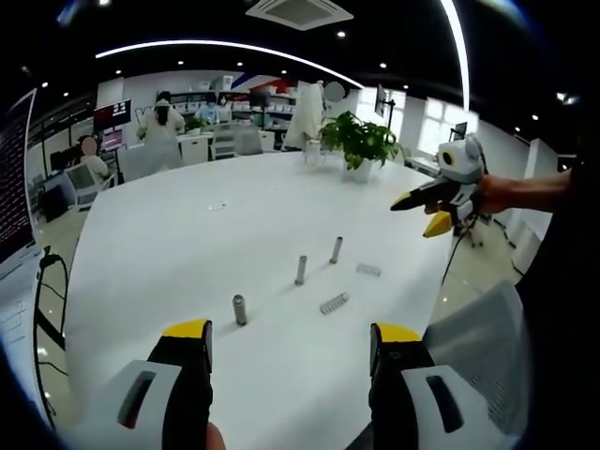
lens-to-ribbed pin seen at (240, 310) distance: 23.8 cm
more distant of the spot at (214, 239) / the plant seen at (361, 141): the plant seen at (361, 141)
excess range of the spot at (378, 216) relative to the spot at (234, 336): 36.9 cm
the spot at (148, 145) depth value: 92.2 cm
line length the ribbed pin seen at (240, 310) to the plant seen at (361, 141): 82.0 cm
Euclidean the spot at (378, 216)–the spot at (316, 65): 550.6 cm
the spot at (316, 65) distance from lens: 385.3 cm
